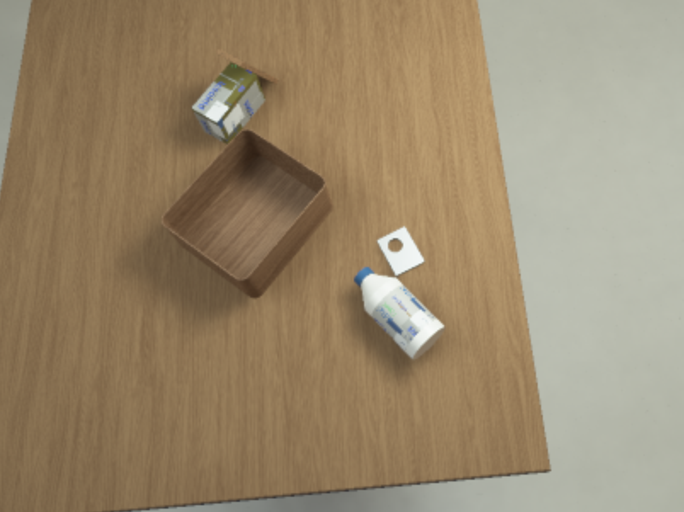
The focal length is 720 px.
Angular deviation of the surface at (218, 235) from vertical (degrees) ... 90
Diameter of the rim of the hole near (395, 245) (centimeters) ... 2.4
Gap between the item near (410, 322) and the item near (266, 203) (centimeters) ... 10.9
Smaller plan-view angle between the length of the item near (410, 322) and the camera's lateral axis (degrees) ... 48
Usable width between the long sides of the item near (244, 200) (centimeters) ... 16.3
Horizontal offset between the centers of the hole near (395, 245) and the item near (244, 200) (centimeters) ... 22.3
